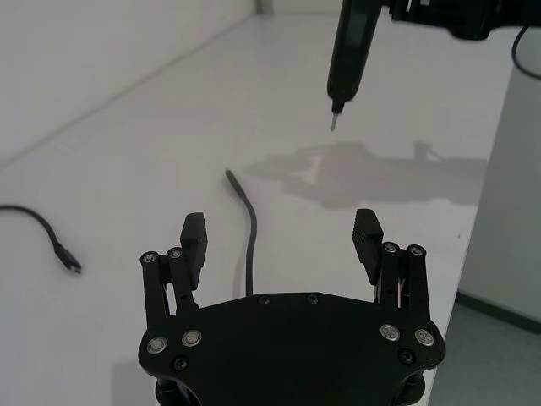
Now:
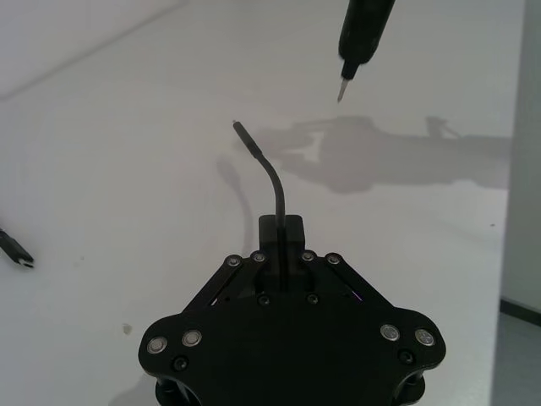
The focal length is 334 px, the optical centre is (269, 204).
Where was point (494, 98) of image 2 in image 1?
[477, 122]
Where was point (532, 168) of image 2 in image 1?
out of view
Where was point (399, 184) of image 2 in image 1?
[382, 202]
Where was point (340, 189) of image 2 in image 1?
[331, 207]
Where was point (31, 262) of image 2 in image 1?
[79, 269]
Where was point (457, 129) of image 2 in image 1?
[440, 152]
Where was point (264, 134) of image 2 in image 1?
[269, 159]
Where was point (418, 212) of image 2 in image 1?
[396, 226]
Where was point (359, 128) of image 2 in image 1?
[353, 152]
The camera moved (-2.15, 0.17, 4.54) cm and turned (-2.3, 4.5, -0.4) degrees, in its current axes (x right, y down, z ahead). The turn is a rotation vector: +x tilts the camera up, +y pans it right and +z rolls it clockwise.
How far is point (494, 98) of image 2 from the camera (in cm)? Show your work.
Same point in image 1: (477, 122)
Lens distortion: small
Corrected for the turn = (477, 122) rotated by (2.3, -4.5, 0.4) degrees = (445, 113)
Disparity in x = 445 - 494 = -49 px
Pixels from centre = 445 - 269 = 176 px
Depth = (focal length * move right - pixels from centre * move ahead) / disparity = (334 * (-2.15) - 176 * 4.54) / (-49) = (-718.1 - 799.04) / (-49) = -1517.14 / (-49) = 31.0 cm
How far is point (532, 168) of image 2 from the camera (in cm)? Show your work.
Same point in image 1: out of view, so can't triangulate
Estimated depth ~ 67.2 cm
